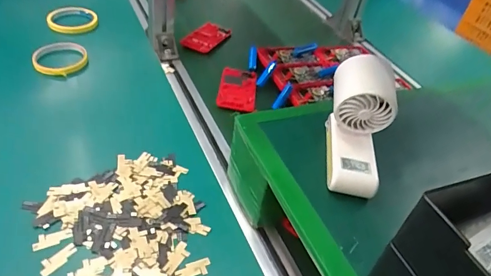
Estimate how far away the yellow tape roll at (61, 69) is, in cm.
65.7
